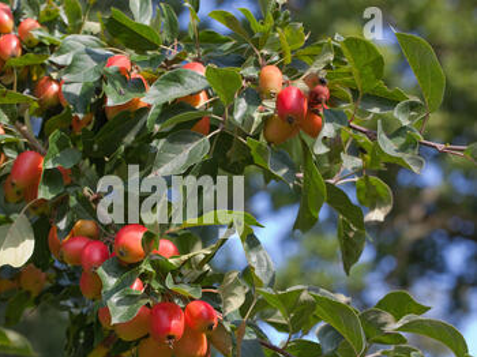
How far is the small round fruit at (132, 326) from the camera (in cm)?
174.7
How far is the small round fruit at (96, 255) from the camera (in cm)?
176.2
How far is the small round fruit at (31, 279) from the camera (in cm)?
195.6
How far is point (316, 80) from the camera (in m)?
1.778
